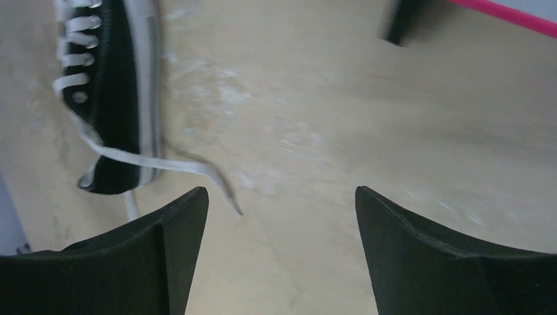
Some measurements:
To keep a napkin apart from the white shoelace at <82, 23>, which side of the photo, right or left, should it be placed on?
right
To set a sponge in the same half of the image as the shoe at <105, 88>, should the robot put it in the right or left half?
left
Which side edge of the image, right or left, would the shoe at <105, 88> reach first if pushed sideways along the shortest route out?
left
